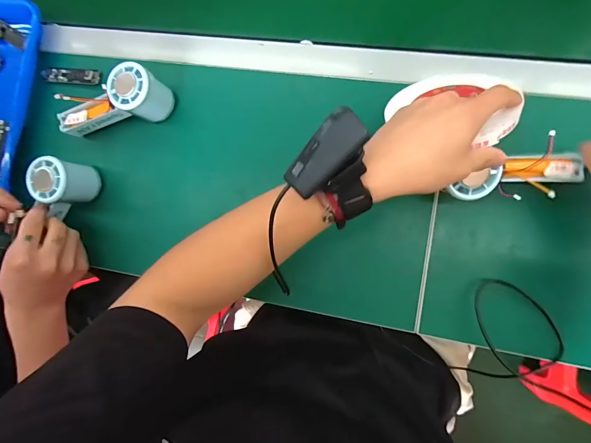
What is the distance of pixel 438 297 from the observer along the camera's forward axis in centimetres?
36.7

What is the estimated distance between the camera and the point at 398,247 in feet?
1.365

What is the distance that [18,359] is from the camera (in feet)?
1.207

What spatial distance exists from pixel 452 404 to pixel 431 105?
43.3 cm

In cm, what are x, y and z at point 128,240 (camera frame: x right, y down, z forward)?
(-22.8, 2.5, 42.3)

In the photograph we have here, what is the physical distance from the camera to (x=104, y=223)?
0.420 meters

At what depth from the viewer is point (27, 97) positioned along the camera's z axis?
44.8cm

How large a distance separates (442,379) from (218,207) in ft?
1.351

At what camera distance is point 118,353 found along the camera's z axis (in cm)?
21.6

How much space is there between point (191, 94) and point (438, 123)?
0.325 metres

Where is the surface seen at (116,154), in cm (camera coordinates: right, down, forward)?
(-25.7, -9.7, 44.2)

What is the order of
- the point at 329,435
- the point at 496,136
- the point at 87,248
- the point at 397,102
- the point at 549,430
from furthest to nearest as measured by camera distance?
the point at 549,430 > the point at 87,248 > the point at 397,102 > the point at 496,136 > the point at 329,435

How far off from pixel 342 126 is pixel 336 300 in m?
0.256

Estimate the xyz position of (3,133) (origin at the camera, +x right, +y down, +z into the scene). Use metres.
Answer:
(-0.426, -0.128, 0.447)

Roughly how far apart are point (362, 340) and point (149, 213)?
0.342 meters

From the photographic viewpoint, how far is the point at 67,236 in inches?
15.15

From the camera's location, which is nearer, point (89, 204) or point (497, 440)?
point (89, 204)

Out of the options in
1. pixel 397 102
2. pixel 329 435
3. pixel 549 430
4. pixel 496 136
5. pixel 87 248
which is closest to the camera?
pixel 329 435

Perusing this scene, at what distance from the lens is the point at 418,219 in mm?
408

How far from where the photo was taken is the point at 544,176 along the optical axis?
32.8 centimetres

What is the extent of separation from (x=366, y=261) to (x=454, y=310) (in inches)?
4.62

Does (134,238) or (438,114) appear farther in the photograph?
(134,238)

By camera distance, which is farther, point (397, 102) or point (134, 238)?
point (134, 238)
